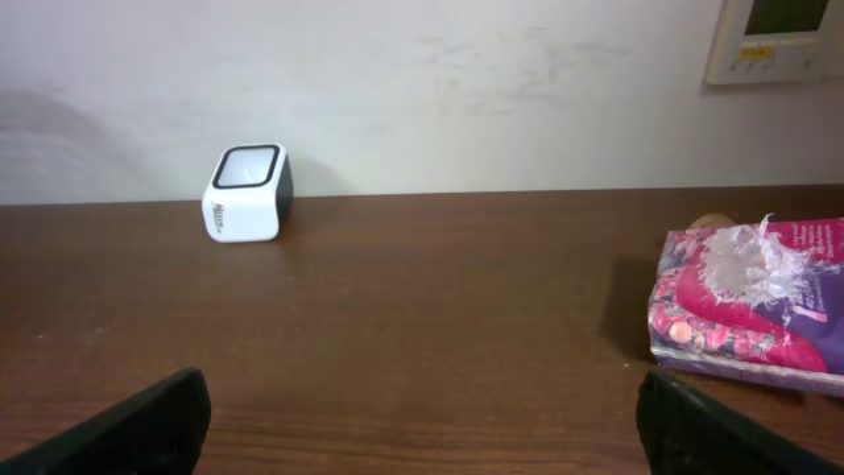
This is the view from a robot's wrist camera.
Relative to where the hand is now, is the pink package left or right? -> Right
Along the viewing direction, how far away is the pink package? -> 0.271 m
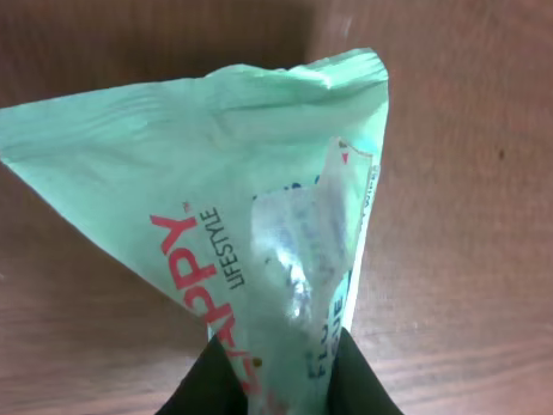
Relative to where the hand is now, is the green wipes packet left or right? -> Left
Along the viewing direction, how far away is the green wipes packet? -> 0.087 m
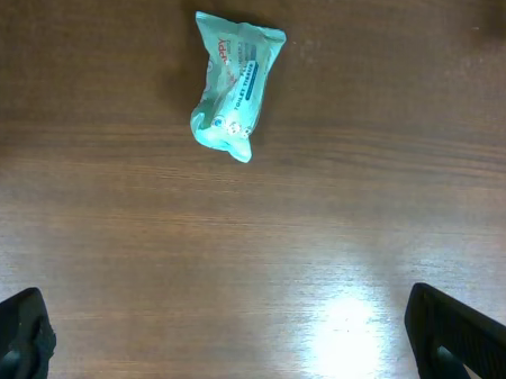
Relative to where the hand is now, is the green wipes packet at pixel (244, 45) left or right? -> Right
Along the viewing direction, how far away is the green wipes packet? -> 0.312 m
